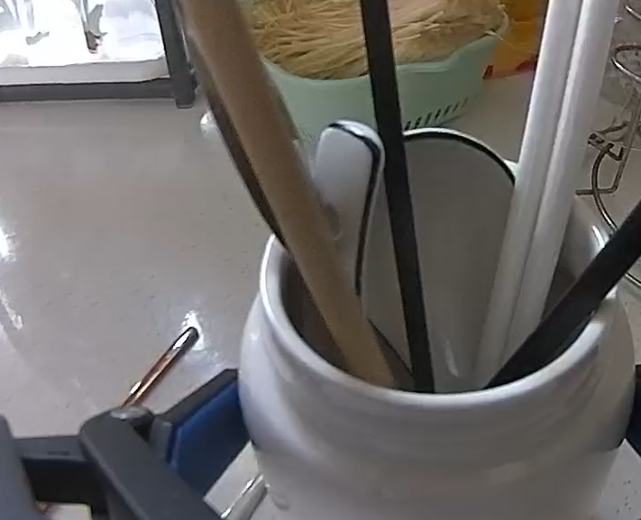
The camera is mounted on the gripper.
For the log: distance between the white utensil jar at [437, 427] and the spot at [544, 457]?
1.7 centimeters
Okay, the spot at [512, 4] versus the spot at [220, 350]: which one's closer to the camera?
the spot at [220, 350]
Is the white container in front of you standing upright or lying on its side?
Standing upright
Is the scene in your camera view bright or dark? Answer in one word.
Bright
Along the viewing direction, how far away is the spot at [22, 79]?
45.0 centimeters
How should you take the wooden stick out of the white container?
Grip it near its upper end and lift it slowly along its own tilt so the container doesn't tip.
